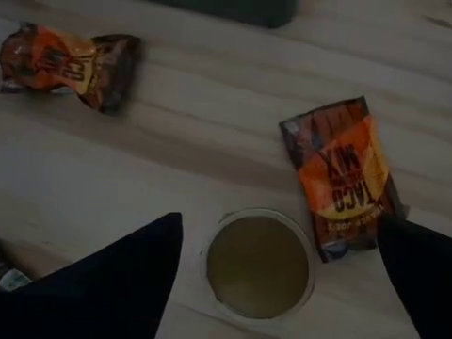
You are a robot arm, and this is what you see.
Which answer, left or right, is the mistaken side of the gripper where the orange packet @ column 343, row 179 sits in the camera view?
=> left
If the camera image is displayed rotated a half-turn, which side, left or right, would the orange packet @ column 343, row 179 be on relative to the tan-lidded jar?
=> left
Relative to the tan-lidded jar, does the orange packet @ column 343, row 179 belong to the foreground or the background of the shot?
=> the background
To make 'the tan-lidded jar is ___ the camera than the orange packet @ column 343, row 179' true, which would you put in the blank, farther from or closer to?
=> closer to
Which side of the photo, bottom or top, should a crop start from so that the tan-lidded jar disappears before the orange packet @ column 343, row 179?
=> bottom
